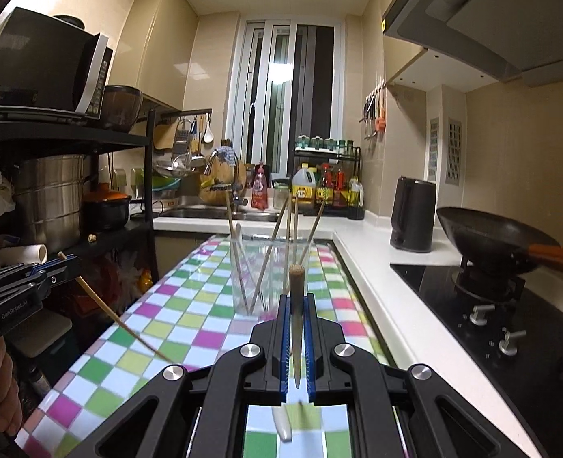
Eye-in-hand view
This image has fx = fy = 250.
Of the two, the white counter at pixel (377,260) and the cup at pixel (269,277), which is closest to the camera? The cup.
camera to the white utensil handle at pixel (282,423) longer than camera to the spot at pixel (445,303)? Nope.
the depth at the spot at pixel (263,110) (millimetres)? Approx. 1576 millimetres.
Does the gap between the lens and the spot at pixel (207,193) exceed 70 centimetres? Yep.
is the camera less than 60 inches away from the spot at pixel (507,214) Yep.
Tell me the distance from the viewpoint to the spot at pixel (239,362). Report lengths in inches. Approx. 2.8 inches.
